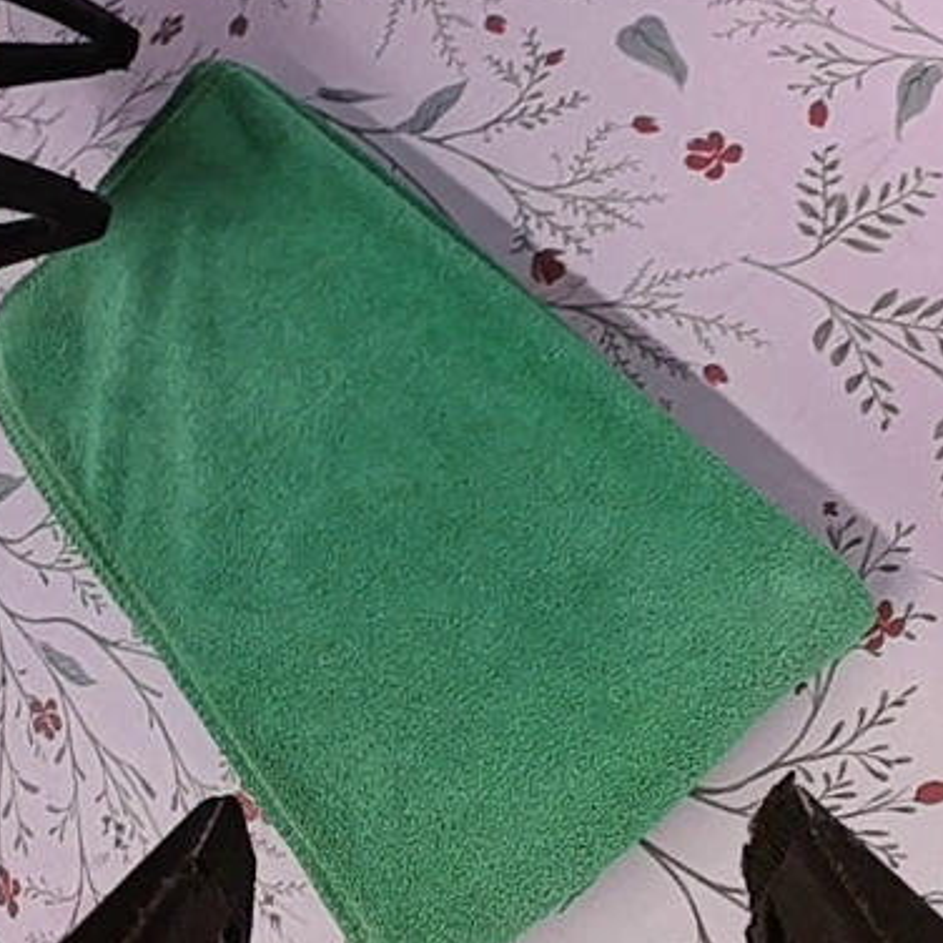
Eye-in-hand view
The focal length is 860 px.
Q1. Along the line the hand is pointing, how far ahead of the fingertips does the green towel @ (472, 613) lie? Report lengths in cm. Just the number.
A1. 11

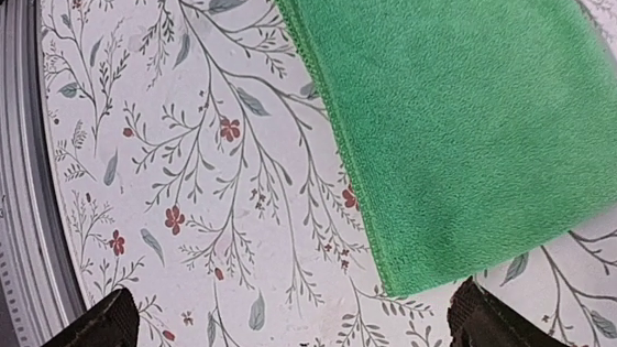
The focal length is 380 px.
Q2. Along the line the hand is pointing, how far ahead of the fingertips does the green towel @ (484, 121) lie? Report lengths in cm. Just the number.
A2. 9

